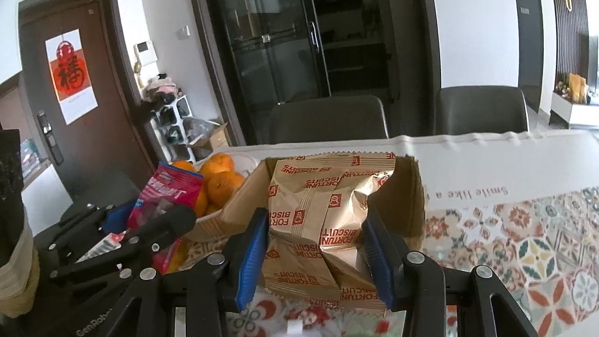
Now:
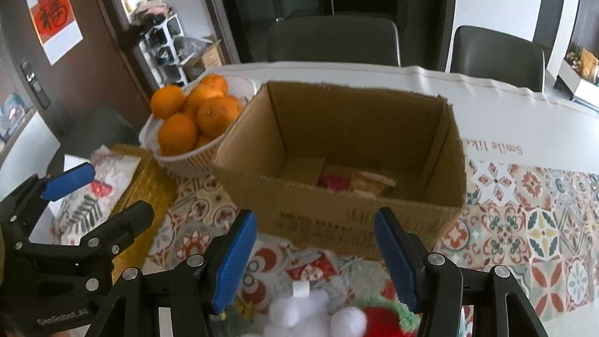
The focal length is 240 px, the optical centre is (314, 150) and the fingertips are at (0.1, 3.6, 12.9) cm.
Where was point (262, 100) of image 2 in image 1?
[262, 171]
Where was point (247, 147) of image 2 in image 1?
[250, 210]
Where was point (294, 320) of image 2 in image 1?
out of view
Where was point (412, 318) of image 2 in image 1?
out of view
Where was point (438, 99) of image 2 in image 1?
[406, 158]
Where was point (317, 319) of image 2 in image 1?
out of view
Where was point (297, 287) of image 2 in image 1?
[291, 325]
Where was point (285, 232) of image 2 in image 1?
[284, 285]
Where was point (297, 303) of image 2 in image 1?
out of view
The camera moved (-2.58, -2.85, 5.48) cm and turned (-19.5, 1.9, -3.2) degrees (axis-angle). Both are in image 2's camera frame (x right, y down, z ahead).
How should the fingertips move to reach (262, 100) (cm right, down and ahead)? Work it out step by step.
In image 1: (262, 171)
Lens distortion: too large to triangulate
Depth by eye ~ 29.9 cm
Right of the camera ~ -6.6 cm
Down from the camera ~ -6.5 cm
From the fingertips = (right, down, depth) - fingertips = (-6.6, -6.5, 29.9) - (0.1, 3.6, 12.9) = (-6.7, -10.1, 17.0) cm
Would closing now pinch that exact spot? no
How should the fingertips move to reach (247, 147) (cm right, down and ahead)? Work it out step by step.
In image 1: (250, 210)
Lens distortion: too large to triangulate
Depth by eye ~ 28.1 cm
Right of the camera ~ -8.0 cm
Down from the camera ~ -0.4 cm
From the fingertips = (right, down, depth) - fingertips = (-8.0, -0.4, 28.1) - (0.1, 3.6, 12.9) = (-8.1, -4.0, 15.2) cm
Would closing now pinch that exact spot? no
